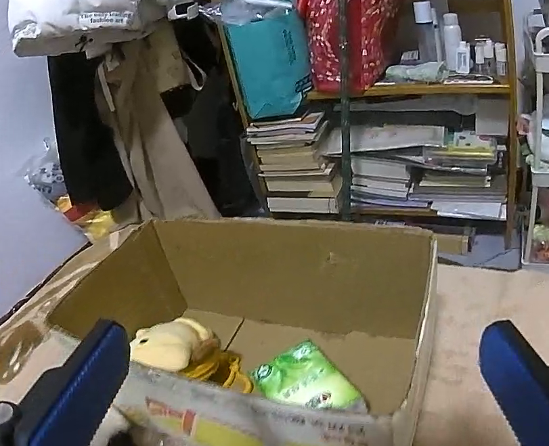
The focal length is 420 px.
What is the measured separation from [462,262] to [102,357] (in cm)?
102.6

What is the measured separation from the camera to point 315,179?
1.087 m

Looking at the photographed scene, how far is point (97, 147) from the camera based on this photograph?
3.399ft

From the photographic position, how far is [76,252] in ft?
4.372

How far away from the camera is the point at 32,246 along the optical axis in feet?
3.882

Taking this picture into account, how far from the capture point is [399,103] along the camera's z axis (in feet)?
3.118

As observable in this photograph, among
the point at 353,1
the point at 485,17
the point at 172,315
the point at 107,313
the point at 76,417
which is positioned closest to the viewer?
the point at 76,417

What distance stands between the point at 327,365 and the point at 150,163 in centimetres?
98.9

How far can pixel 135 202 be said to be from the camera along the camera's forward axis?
3.851 ft

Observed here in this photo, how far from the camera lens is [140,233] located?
353 millimetres

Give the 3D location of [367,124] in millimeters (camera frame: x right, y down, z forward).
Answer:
(232, -247, 1008)

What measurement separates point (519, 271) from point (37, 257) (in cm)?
132.2

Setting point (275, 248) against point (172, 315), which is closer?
point (275, 248)

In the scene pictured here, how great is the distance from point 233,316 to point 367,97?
0.726m

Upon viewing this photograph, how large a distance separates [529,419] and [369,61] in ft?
2.987

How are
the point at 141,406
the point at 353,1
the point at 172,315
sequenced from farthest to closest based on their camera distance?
the point at 353,1 → the point at 172,315 → the point at 141,406

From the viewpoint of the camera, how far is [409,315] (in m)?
0.305

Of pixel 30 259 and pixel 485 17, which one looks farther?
pixel 30 259

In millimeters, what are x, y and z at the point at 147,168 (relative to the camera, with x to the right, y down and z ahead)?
(-367, -152, 1157)

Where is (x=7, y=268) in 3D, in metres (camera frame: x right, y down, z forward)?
(-0.843, 0.150, 1.116)

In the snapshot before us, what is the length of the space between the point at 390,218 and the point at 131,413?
0.925m

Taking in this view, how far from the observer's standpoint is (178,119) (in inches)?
44.58

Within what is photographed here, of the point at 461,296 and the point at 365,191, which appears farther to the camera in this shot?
the point at 365,191
